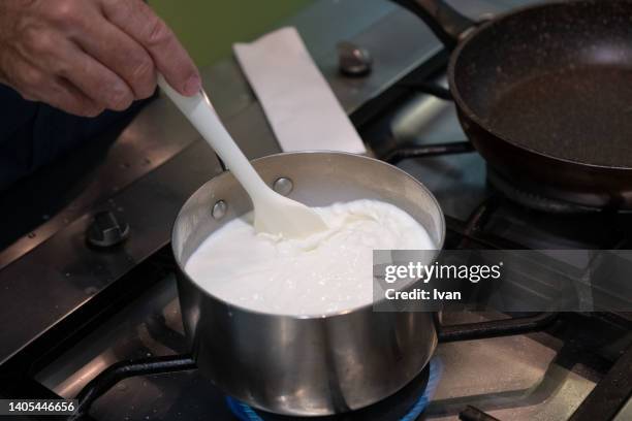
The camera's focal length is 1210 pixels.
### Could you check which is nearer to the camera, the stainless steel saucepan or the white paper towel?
the stainless steel saucepan

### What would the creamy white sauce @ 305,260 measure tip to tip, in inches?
6.0 in

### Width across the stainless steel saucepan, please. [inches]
6.0 in

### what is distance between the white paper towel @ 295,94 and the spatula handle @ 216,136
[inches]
9.8 in

